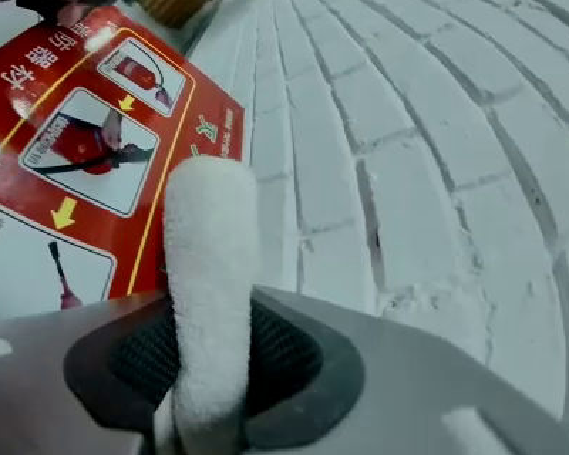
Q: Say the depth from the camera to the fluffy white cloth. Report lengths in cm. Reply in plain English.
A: About 8.3 cm.
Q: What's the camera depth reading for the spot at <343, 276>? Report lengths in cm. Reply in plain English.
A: Roughly 17.0 cm from the viewpoint.
